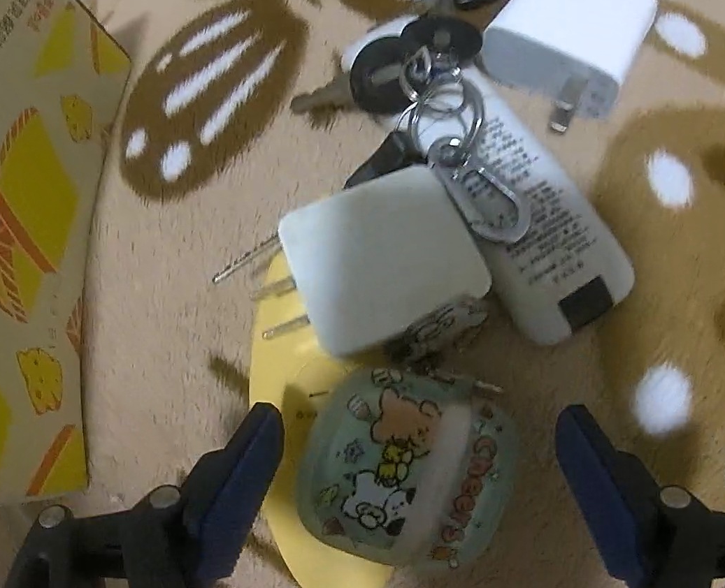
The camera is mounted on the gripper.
Is the gap between the camera and pixel (524, 451) smaller than 70 millimetres? (yes/no)
Answer: no
I want to know how far pixel (493, 212) is from the camera.
Answer: 118 millimetres
So how far away from us is pixel (684, 473) in this picture?
Answer: 100 millimetres
Pixel (524, 451) from pixel (493, 212), distance?
Answer: 72 millimetres
What's the depth to pixel (354, 172)?
Answer: 139 millimetres
